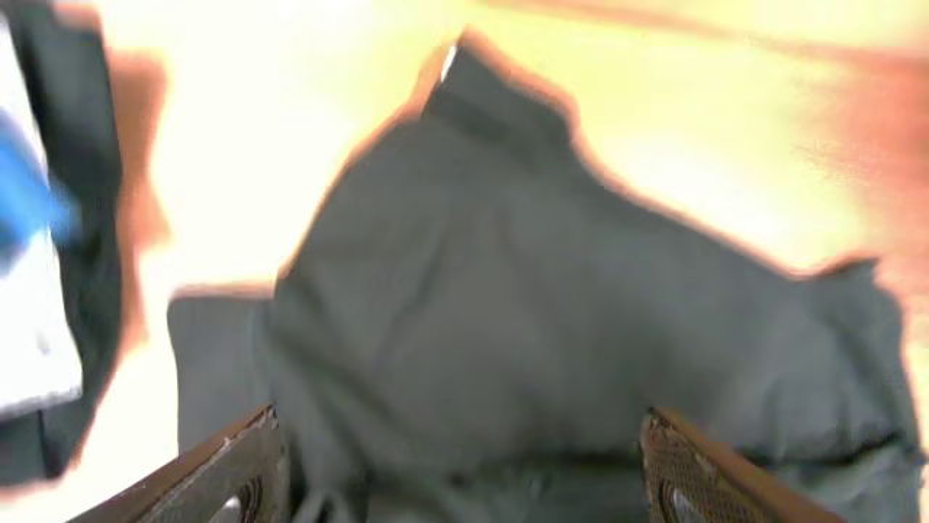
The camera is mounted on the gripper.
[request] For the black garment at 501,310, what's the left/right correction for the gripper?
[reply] The off-center distance of the black garment at 501,310 from the gripper centerline is 1.0 inches right.
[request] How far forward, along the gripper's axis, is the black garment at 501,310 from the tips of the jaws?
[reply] Counting only the direction the gripper points, the black garment at 501,310 is ahead of the jaw tips by 8.6 inches.
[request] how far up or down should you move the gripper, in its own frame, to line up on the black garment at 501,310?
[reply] The gripper's vertical error to the black garment at 501,310, expressed in its own frame, is 4.2 inches down.
